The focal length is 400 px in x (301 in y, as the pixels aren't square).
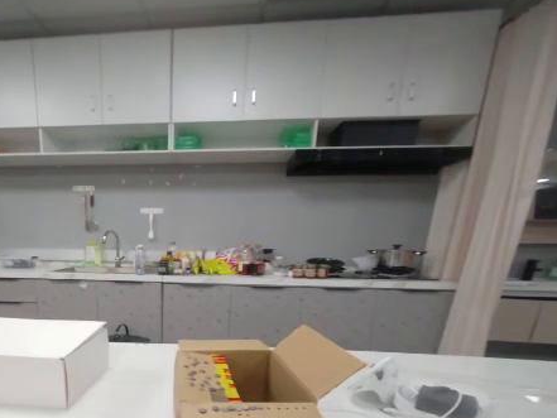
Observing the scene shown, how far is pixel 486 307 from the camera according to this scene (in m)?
2.344

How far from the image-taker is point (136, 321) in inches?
86.85

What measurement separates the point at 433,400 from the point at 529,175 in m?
1.925

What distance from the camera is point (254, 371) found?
1.922 feet

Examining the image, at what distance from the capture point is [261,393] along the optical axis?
0.588 meters

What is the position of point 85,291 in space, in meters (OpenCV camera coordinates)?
(-1.148, 0.613, 2.173)

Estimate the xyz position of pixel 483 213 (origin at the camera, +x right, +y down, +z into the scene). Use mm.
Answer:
(1028, 77, 2487)

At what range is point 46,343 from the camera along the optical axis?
57.6 cm

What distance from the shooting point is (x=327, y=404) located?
67.1 centimetres

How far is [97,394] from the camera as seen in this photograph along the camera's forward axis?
1.962 ft

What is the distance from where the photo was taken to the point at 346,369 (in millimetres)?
429

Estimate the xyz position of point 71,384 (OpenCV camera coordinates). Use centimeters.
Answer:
(-34.5, 38.5, 55.0)

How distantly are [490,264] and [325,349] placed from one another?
2.113 metres

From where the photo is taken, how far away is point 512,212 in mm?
2333
